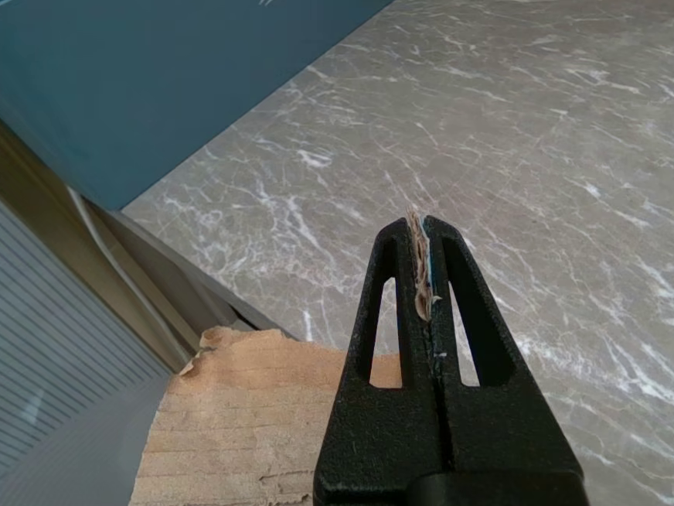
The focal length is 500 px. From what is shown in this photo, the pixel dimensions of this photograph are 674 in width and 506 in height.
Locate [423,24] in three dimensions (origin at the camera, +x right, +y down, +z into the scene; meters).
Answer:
(0.100, -0.264, 0.577)

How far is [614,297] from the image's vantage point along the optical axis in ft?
0.96

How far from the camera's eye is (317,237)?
38.9 centimetres

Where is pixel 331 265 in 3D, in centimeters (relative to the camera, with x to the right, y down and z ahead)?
(-0.3, 0.9, 36.7)

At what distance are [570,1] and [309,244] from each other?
41.3 centimetres

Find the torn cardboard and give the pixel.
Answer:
(243, 435)

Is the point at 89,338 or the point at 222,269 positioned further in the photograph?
the point at 89,338

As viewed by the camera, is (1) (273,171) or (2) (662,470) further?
(1) (273,171)

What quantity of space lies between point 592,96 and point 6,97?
0.46 m

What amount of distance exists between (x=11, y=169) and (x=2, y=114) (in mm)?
181

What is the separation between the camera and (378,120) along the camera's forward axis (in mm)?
470

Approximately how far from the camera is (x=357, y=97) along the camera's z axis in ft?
1.65

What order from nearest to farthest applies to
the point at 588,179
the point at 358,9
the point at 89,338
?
the point at 588,179, the point at 358,9, the point at 89,338

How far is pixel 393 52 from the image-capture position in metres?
0.55

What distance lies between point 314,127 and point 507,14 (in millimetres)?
263

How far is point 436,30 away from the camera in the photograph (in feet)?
1.83

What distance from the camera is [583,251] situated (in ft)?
1.05

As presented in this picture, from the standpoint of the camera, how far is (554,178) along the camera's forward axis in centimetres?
36.9
